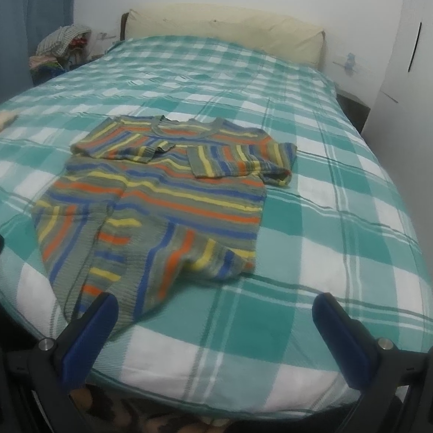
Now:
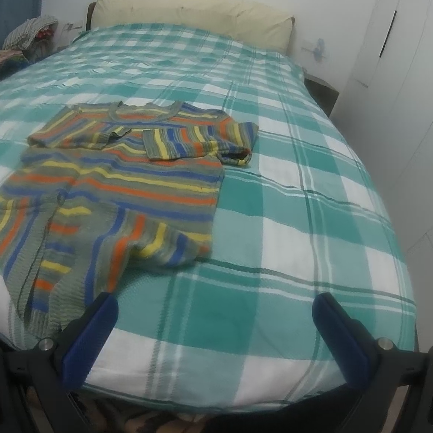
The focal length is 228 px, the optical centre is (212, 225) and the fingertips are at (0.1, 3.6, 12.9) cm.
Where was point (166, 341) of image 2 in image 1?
[209, 348]
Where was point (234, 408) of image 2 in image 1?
[261, 414]
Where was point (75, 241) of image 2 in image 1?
[126, 251]
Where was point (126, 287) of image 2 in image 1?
[174, 296]
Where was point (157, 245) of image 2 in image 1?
[206, 259]
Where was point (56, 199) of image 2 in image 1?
[105, 210]
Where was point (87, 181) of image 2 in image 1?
[135, 194]
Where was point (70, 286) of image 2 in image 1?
[121, 293]
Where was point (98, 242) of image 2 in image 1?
[151, 254]
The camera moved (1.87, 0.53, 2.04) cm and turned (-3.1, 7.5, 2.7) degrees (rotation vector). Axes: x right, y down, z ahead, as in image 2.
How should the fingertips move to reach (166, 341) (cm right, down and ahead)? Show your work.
In image 1: (209, 348)
Lens distortion: too large to triangulate
Estimated depth ≈ 19.8 cm
Right of the camera ≈ -4.4 cm
Down from the camera ≈ 11.3 cm
From the fingertips = (right, down, depth) - fingertips = (-4.4, 11.3, 19.8) - (0.1, 3.6, 12.9) = (-4.5, 7.7, 6.9) cm
Between the fingers? no
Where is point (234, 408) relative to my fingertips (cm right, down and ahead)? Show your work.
In image 1: (261, 414)
Lens distortion: too large to triangulate
Estimated depth ≈ 19.8 cm
Right of the camera ≈ 2.6 cm
Down from the camera ≈ 21.1 cm
From the fingertips = (right, down, depth) - fingertips = (2.6, 21.1, 19.8) - (0.1, 3.6, 12.9) = (2.5, 17.5, 6.9) cm
Between the fingers? no
